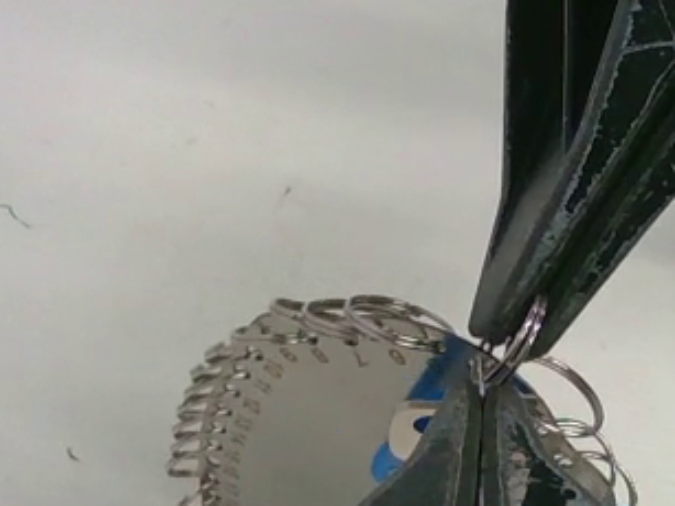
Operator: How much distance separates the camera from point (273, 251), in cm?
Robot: 38cm
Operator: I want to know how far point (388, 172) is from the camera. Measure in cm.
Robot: 42cm
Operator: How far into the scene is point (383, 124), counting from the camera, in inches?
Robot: 17in
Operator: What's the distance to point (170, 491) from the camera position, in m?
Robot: 0.31m
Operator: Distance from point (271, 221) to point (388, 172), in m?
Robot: 0.07m
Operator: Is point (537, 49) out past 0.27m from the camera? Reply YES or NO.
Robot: NO
